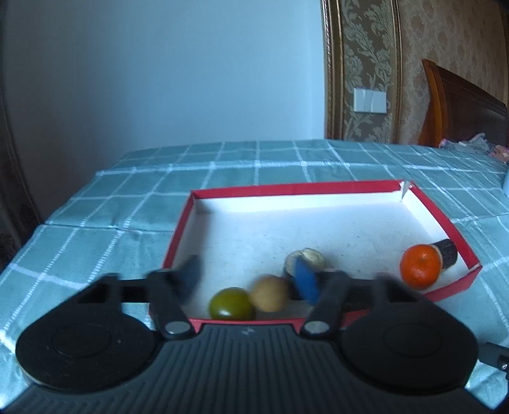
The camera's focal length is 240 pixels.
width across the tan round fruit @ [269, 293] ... 3.1 cm
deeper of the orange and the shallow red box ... The shallow red box
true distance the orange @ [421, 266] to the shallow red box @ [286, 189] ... 19.2 cm
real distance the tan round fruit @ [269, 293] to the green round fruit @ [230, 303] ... 3.0 cm
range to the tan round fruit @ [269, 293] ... 16.7 cm
